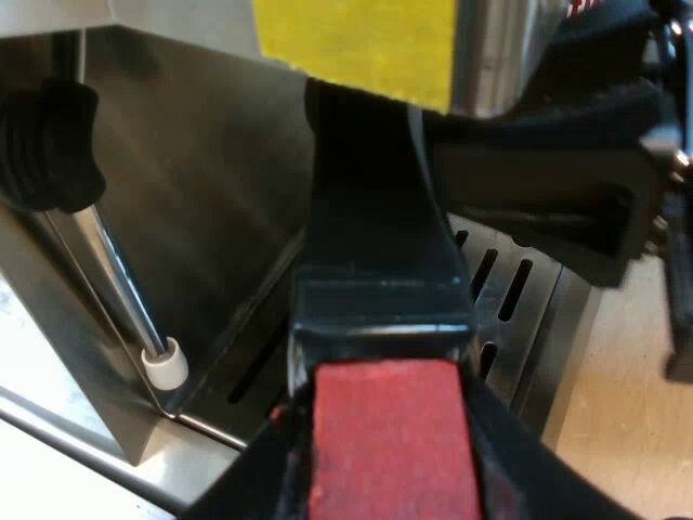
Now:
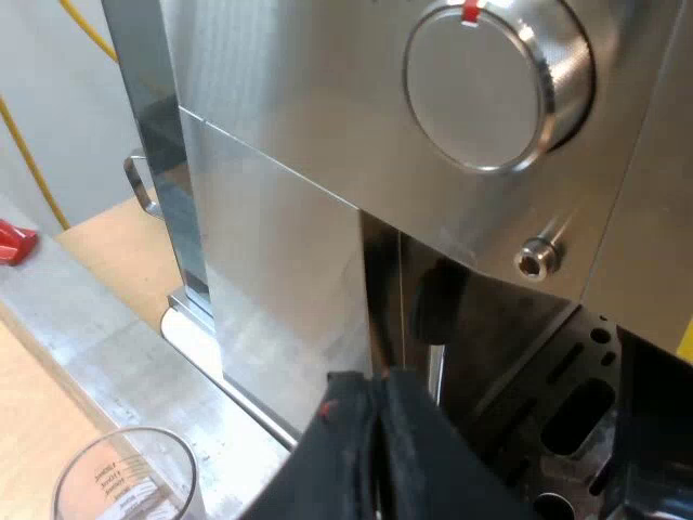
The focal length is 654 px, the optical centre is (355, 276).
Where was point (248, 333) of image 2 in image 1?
out of view
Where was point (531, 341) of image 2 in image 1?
[301, 233]
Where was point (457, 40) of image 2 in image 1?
out of view
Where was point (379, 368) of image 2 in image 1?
[25, 286]
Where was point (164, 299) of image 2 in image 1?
out of view
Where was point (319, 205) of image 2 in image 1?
out of view
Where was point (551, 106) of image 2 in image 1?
out of view
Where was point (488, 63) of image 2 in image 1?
out of view
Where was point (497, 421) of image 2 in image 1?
[269, 333]
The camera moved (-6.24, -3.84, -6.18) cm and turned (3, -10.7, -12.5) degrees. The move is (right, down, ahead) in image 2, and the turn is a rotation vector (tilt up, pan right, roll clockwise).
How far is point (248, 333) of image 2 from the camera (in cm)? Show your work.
In image 1: out of view, so can't triangulate
Depth by eye ~ 31.7 cm
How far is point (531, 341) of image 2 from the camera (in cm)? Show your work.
In image 1: (301, 233)
Lens distortion: small
With the camera's turn undone = (301, 233) rotated by (-3, 10.7, 12.5) degrees = (429, 270)
Shift in x = 429 - 531 = -102 px
Pixels from centre = 429 - 355 = 74 px
Depth = (focal length * move right - pixels from centre * move ahead) / shift = (654 * (-6.24) - 74 * (-6.18)) / (-102) = (-4080.96 - (-457.32)) / (-102) = -3623.64 / (-102) = 35.5 cm
